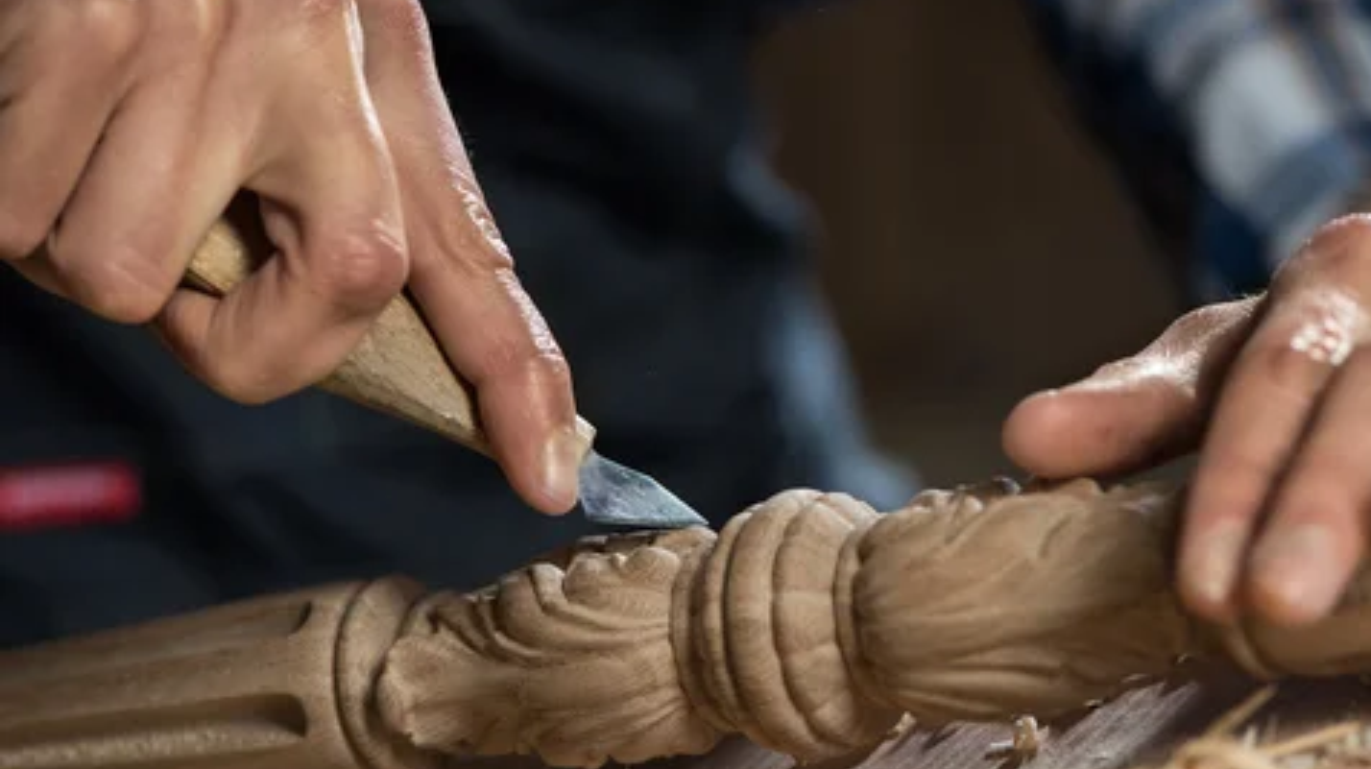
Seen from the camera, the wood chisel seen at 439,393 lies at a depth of five hundred eighteen millimetres.
